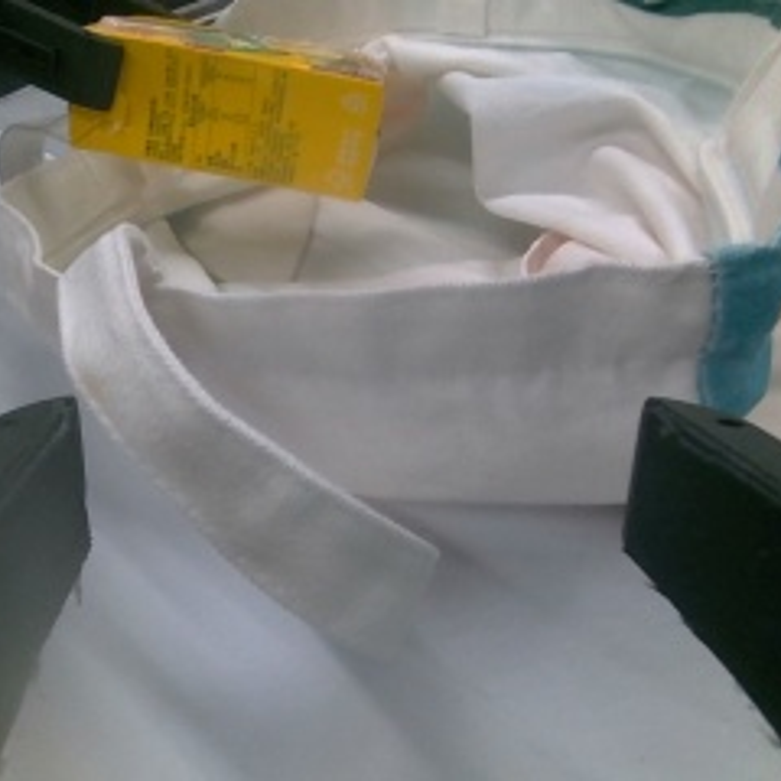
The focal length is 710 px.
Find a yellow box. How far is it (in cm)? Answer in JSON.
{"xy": [248, 105], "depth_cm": 24.4}
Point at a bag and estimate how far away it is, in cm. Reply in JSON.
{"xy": [336, 356], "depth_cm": 15.9}
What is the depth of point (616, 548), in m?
0.186
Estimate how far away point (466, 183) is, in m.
0.336
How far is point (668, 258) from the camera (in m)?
0.192
